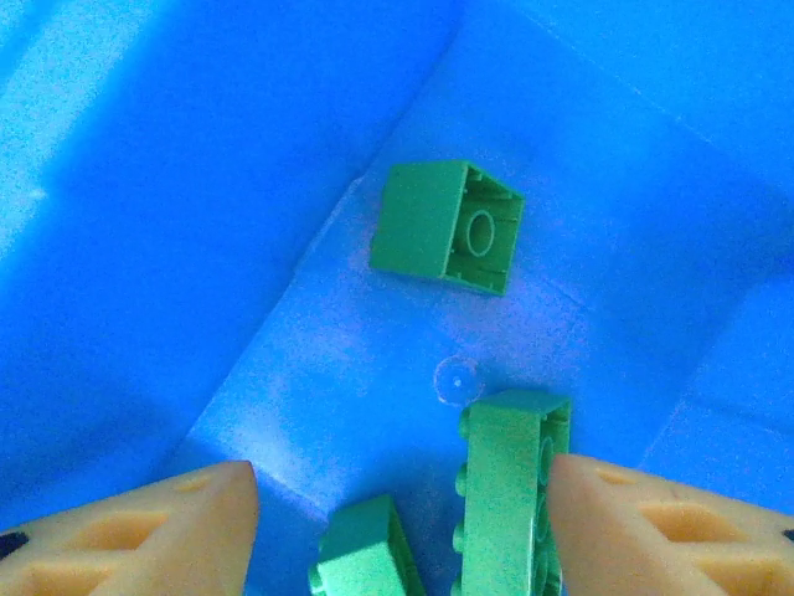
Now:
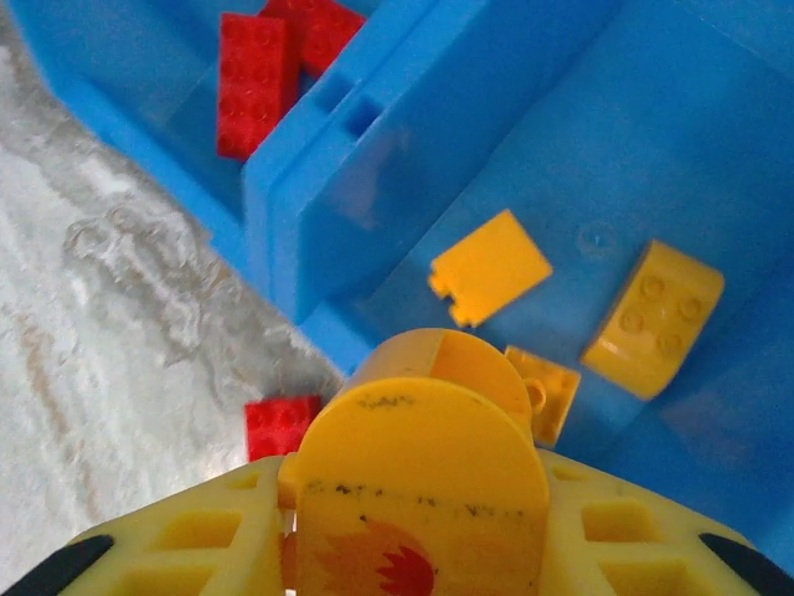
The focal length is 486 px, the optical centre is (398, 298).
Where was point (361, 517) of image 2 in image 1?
moved
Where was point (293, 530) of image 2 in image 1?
on the gripper
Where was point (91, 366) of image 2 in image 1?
out of view
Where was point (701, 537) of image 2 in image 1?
on the gripper
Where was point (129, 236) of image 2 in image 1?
out of view
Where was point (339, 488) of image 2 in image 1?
moved
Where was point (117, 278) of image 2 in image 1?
out of view
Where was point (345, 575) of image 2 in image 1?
moved
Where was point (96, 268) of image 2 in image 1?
out of view
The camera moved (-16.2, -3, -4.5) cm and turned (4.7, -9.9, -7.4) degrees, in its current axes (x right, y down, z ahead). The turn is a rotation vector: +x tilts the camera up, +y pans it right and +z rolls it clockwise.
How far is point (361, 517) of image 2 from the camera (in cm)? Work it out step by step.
Same point in image 1: it moved, so can't triangulate
Depth ≈ 7.2 cm
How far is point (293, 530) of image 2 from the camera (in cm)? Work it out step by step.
Same point in image 1: it moves with the camera, so can't triangulate
Depth ≈ 6.5 cm
